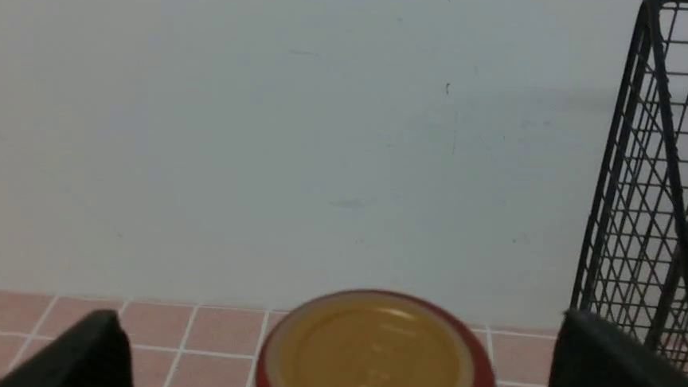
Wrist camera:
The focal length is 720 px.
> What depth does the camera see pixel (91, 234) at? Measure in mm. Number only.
488
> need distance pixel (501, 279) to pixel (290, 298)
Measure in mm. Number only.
146
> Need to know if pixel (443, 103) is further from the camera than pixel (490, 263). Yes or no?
No
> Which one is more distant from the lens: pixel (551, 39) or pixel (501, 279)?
pixel (501, 279)
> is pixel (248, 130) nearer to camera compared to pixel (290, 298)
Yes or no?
Yes
